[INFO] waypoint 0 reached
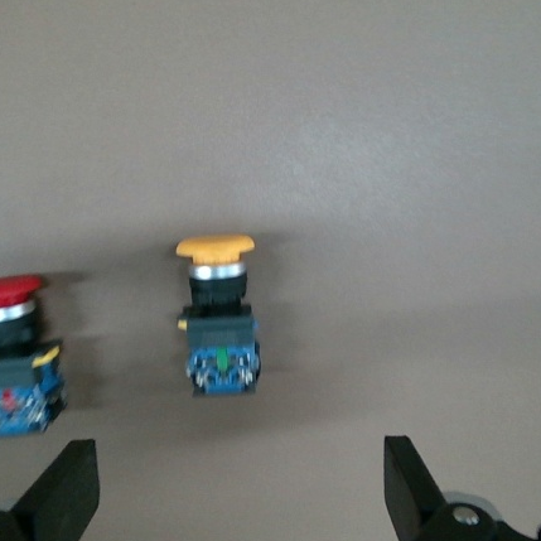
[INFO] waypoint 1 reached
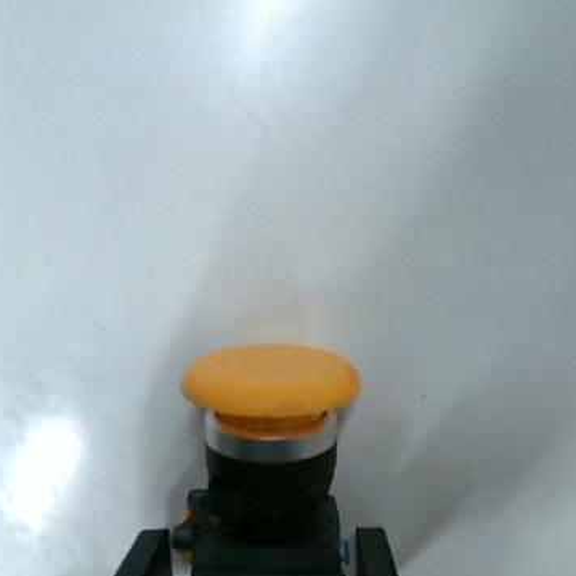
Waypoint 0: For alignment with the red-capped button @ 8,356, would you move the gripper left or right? left
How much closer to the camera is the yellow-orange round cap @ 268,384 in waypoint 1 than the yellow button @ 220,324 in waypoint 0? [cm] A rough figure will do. 10 centimetres
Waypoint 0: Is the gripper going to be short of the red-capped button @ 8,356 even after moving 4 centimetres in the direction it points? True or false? true
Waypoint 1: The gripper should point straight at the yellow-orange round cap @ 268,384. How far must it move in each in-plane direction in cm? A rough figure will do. right 0 centimetres, up 5 centimetres
